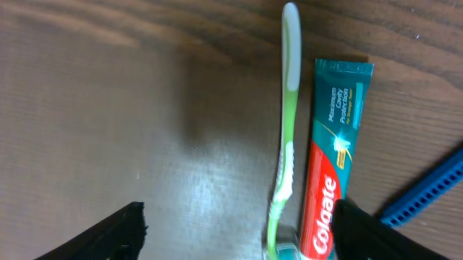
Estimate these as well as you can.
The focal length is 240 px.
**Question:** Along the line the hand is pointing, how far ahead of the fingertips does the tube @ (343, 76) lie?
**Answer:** 6.7 centimetres or so.

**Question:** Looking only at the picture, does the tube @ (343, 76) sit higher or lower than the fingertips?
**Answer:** The tube @ (343, 76) is higher in the picture.

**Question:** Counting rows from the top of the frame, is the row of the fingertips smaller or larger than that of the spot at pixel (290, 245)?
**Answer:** The row number is smaller for the fingertips.

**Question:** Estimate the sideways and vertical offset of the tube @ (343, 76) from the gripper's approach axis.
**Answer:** It's 6.6 centimetres to the right and 4.0 centimetres up in the gripper's frame.

